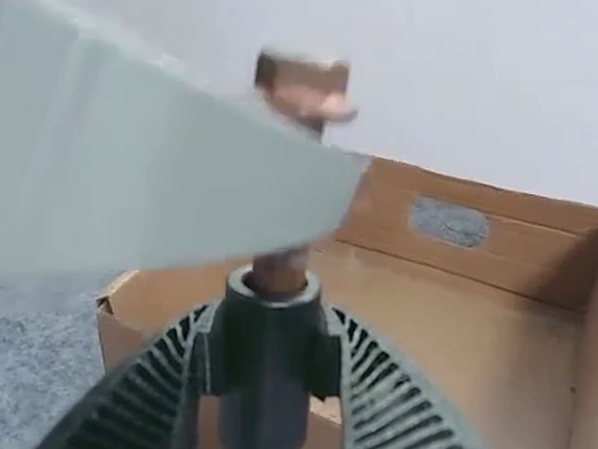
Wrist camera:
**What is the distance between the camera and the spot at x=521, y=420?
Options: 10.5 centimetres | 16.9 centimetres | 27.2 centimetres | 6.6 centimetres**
27.2 centimetres

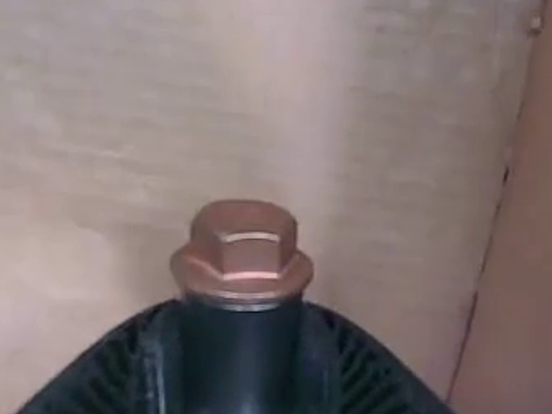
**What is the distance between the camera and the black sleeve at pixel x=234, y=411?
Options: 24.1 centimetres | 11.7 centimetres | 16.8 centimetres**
11.7 centimetres

